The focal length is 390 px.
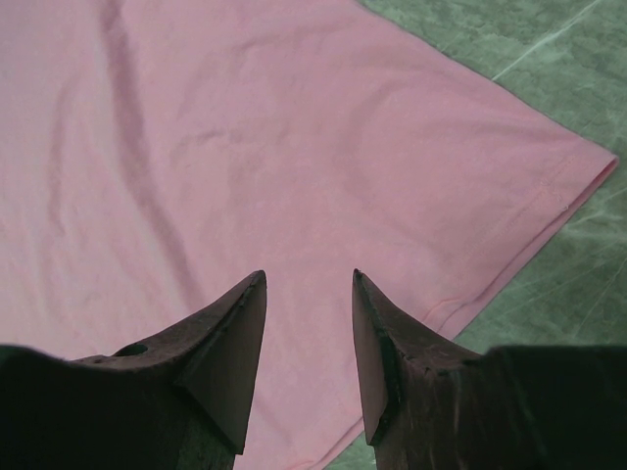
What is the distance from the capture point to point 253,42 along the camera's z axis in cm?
25.6

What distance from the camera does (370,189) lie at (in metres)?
0.251

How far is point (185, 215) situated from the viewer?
29.2 centimetres

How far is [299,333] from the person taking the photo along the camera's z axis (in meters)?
0.282

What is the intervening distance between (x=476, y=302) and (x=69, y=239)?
0.330 meters

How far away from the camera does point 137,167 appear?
0.974ft

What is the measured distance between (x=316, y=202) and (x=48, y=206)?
0.244 metres

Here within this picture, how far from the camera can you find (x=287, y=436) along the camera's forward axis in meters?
0.298

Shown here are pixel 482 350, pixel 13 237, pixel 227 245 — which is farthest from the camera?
pixel 13 237

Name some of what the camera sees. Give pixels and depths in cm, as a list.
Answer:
- hem (558, 210): 22.2 cm

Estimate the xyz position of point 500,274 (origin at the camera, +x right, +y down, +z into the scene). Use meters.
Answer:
(0.110, 0.026, 0.237)

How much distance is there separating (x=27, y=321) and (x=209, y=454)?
379 millimetres

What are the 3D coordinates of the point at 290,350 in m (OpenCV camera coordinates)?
(-0.023, 0.087, 0.286)

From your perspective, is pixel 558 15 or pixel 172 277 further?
pixel 172 277

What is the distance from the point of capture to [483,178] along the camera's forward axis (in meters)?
0.231

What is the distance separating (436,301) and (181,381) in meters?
0.212

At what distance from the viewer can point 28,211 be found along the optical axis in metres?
0.338

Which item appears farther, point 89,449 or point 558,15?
point 558,15
